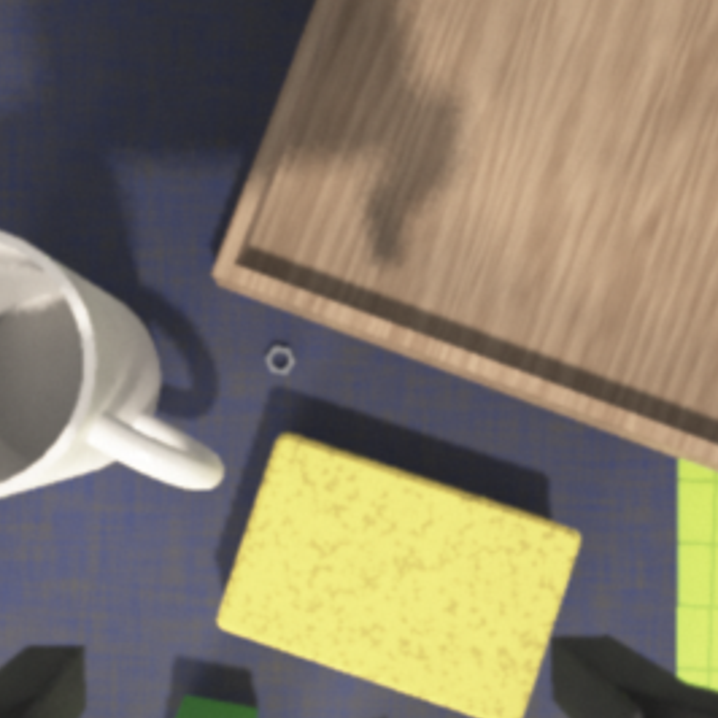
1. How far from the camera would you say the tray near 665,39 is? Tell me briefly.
Somewhere near 13.4 inches.
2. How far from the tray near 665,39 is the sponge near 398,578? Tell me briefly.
~8.8 inches
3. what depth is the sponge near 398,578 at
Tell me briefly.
11.4 inches or so.
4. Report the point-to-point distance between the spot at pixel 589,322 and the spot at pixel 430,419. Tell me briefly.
roughly 2.7 inches
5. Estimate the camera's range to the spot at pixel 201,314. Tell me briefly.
The depth is 12.7 inches.
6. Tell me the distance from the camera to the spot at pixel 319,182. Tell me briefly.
I'd estimate 12.9 inches.
